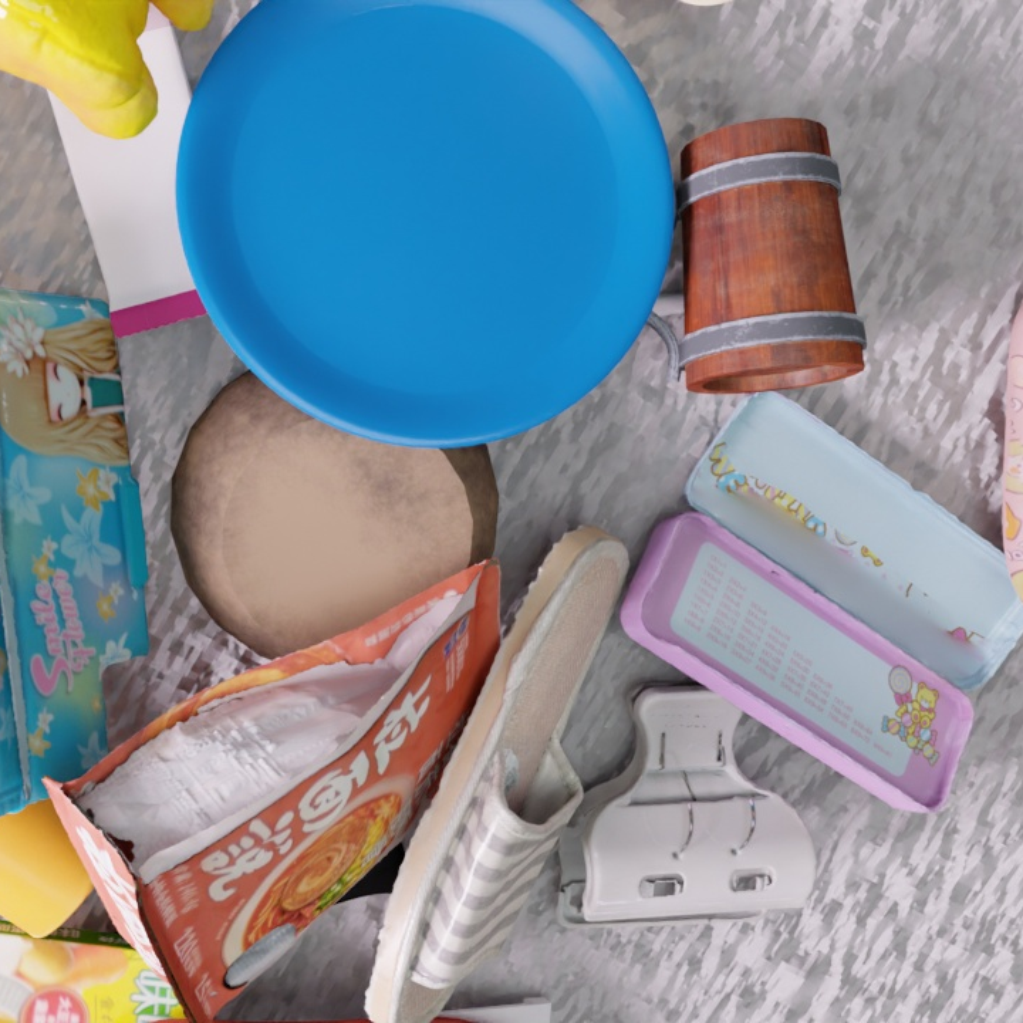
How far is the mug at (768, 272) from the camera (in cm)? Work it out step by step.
Edges: (756, 119), (756, 393)
Physical size ≈ 12.8 cm
Apparent size = 393 - 119 = 274 px
Focal length ≈ 1300 px
Depth = focal length · physical size / apparent size = 1300 · 12.8 / 274 = 60.7 cm
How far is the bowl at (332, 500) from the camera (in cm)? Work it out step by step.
Edges: (170, 514), (498, 514)
Physical size ≈ 15.6 cm
Apparent size = 498 - 170 = 328 px
Depth = focal length · physical size / apparent size = 1300 · 15.6 / 328 = 61.8 cm
